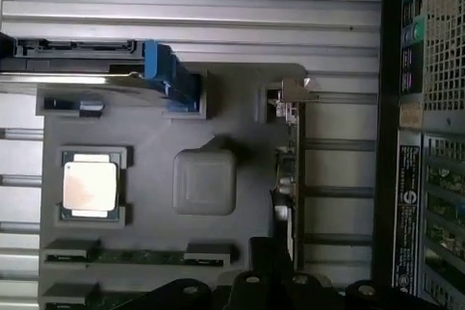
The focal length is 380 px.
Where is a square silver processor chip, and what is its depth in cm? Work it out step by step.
Pixel: (90, 181)
Opposite edges: (90, 161), (90, 217)
Size in pixels = 217 − 161 = 56 px
Real size ≈ 4.5 cm
Depth = focal length × real size / size in pixels = 380 × 4.5 / 56 = 30.5 cm
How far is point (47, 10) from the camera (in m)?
0.329
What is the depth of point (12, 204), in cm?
32.2
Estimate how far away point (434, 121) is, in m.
0.244
